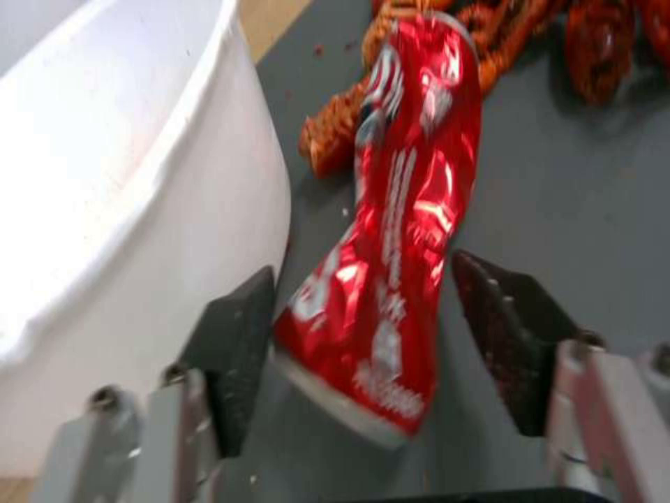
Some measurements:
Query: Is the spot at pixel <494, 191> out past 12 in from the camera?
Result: no
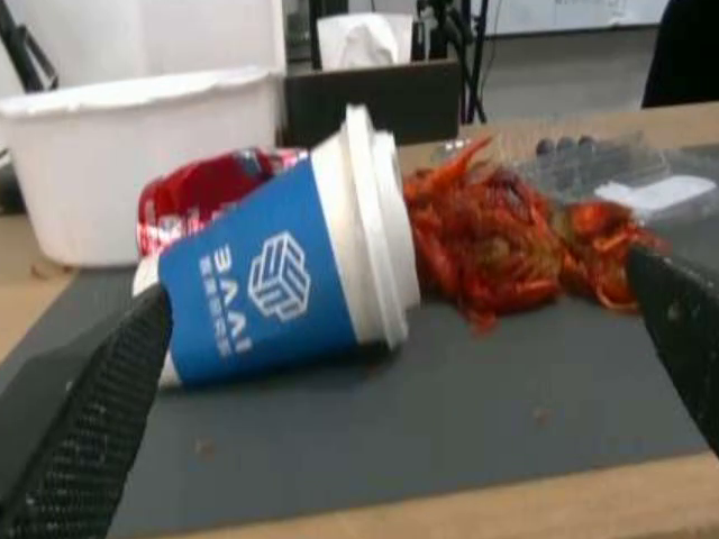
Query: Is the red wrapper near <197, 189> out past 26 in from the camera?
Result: no
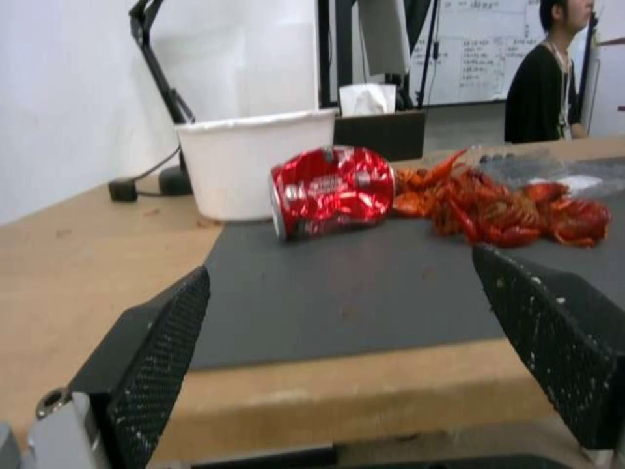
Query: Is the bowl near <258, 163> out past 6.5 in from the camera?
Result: yes
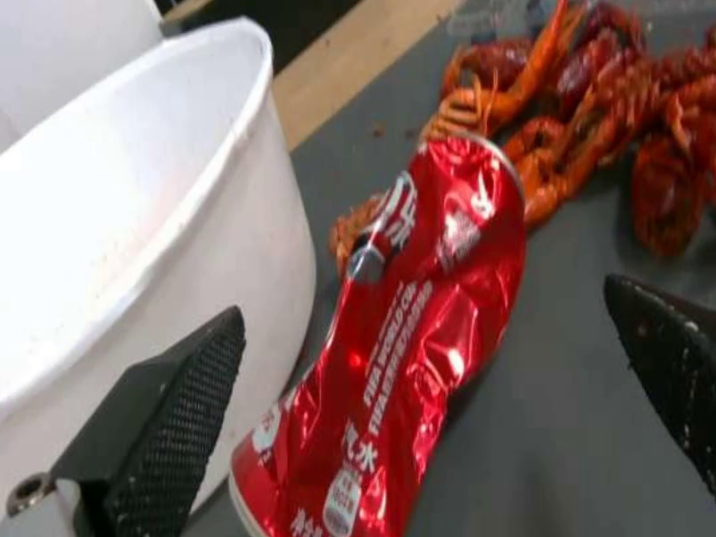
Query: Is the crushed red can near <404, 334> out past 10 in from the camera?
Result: no
